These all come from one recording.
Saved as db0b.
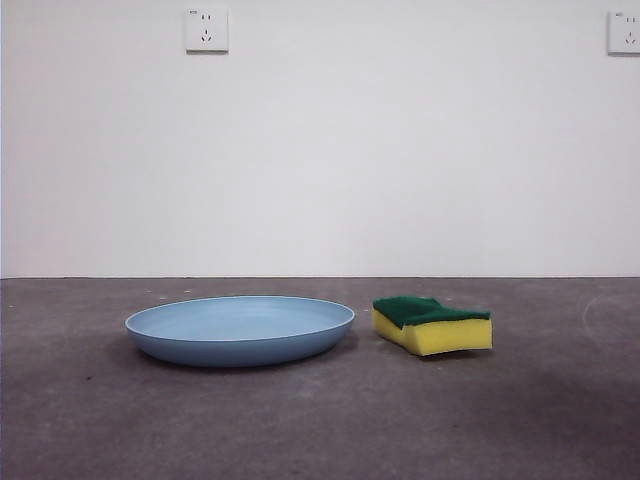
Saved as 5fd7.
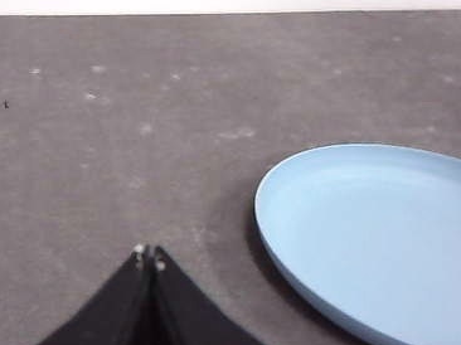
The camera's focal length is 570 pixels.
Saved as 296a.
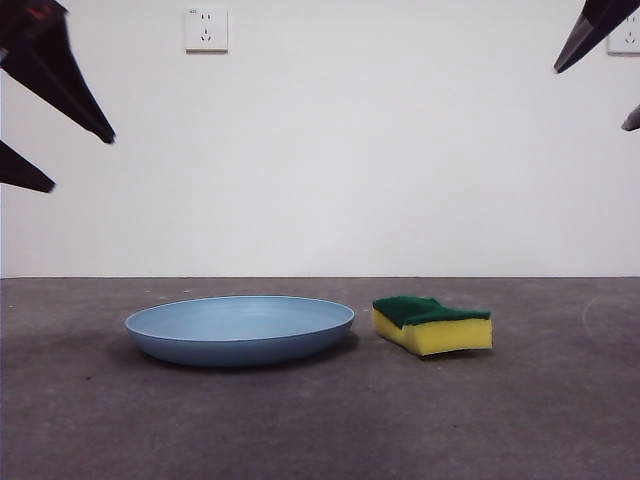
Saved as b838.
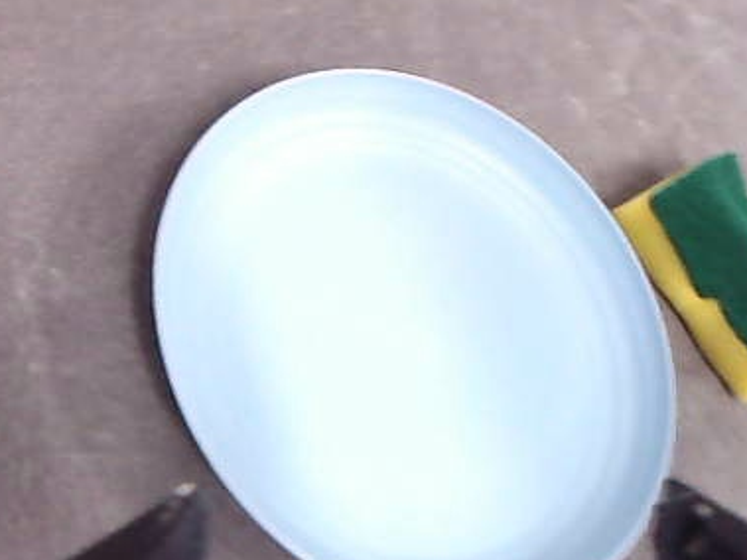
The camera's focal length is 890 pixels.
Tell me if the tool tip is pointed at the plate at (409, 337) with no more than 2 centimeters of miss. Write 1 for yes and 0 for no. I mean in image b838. 0
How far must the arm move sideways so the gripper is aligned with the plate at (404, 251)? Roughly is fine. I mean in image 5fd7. 16 centimeters right
